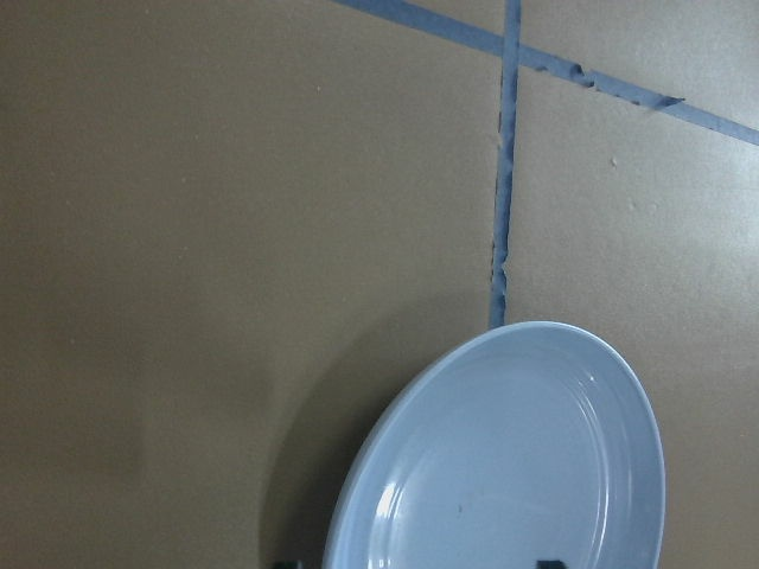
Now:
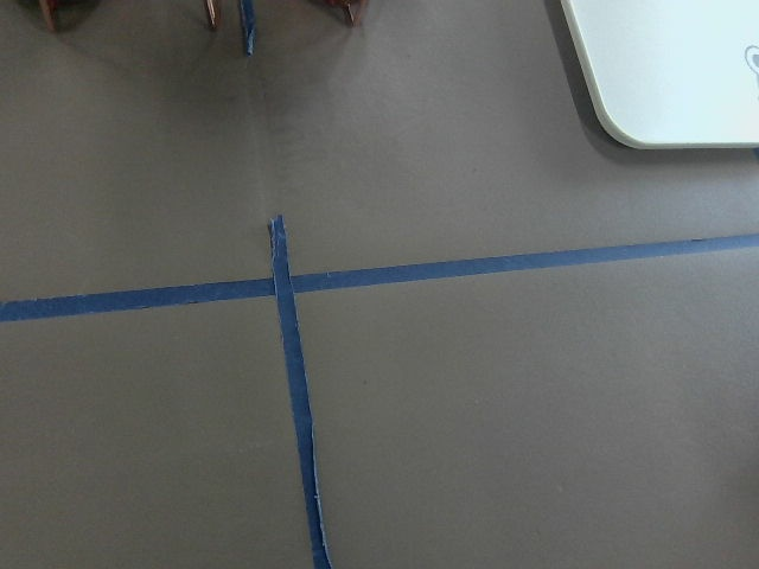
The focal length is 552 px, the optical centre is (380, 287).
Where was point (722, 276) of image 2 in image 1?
[338, 54]
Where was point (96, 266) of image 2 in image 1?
out of view
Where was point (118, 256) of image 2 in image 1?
out of view
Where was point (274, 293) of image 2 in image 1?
out of view
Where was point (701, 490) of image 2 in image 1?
[111, 403]
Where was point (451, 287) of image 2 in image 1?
out of view
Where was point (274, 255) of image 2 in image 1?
out of view
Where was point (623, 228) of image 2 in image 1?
out of view
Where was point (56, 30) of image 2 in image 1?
out of view
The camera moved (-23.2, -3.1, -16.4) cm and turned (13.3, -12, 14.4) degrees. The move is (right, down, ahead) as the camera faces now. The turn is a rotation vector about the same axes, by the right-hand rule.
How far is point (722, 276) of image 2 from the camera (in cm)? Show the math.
Same point in image 1: (338, 54)
Lens distortion: small
Corrected for the turn = (338, 54) rotated by (-13.3, 12, -14.4) degrees = (415, 196)
Disparity in x = 415 - 722 = -307 px
Pixels from centre = 415 - 380 = 35 px
Depth = (focal length * move right - pixels from centre * move ahead) / disparity = (552 * (-23.2) - 35 * (-16.4)) / (-307) = (-12806.4 - (-574)) / (-307) = -12232.4 / (-307) = 39.8 cm
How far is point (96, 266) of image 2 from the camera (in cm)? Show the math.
Same point in image 1: out of view, so can't triangulate
Depth: about 27.6 cm
